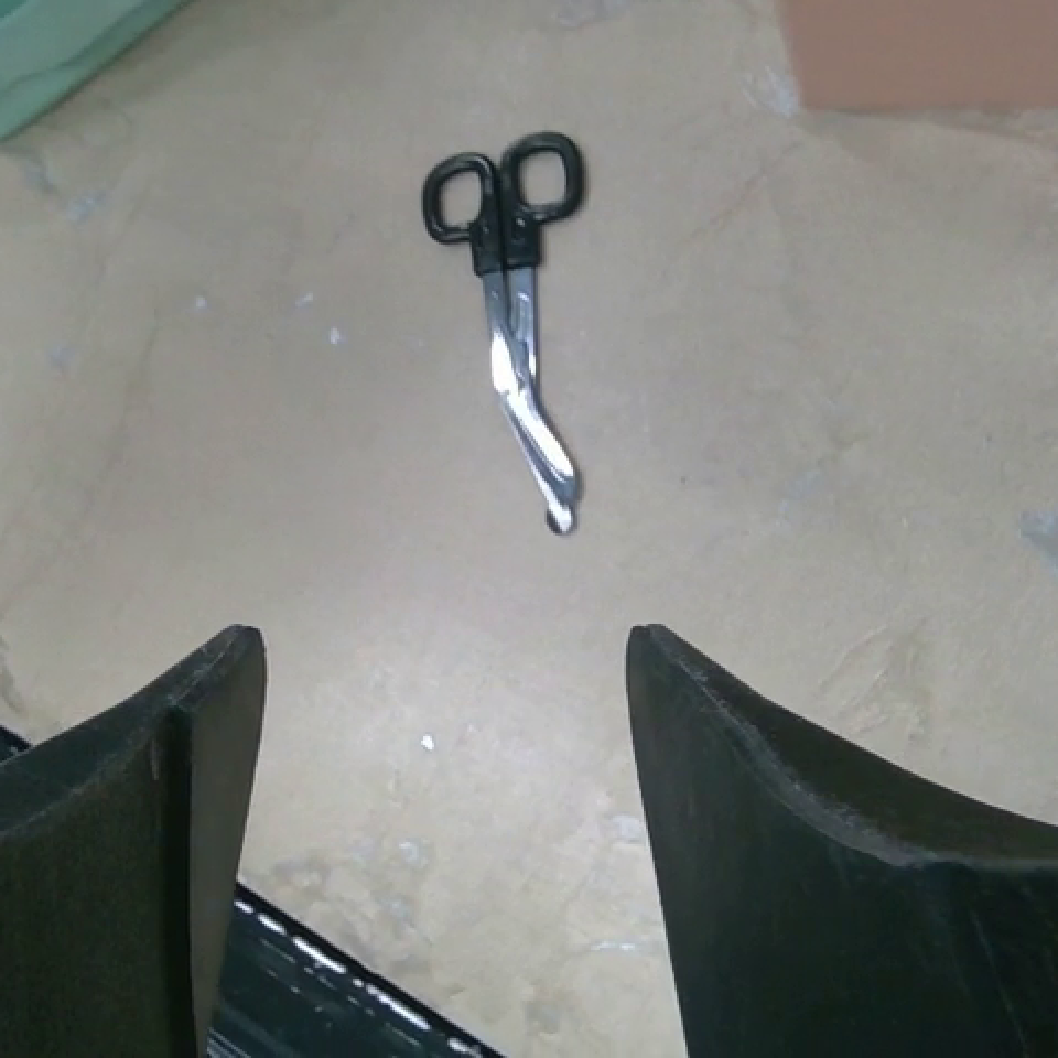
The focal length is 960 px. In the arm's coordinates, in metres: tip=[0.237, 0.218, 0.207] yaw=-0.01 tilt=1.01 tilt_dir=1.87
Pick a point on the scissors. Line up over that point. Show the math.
Scissors: at (503, 230)
Spot straight below the gripper: (702, 609)
Gap right in the image ≈ -0.068 m
Gap up in the image ≈ 0.139 m
Image right, in the arm's axes = (cos(yaw), sin(yaw)) = (cos(-0.01), sin(-0.01)) = (1.000, -0.010)
Image up, in the arm's axes = (-sin(yaw), cos(yaw)) = (0.010, 1.000)
Move = gap right · image right + gap up · image up = -0.068 · (1.000, -0.010) + 0.139 · (0.010, 1.000) = (-0.067, 0.140) m
Goal = tip + move = (0.237, 0.218) + (-0.067, 0.140) = (0.170, 0.358) m
Distance to move = √((-0.067)² + 0.140²) = 0.155 m
Lined up already (within 0.02 m)? 0.155 ≥ 0.02, so no
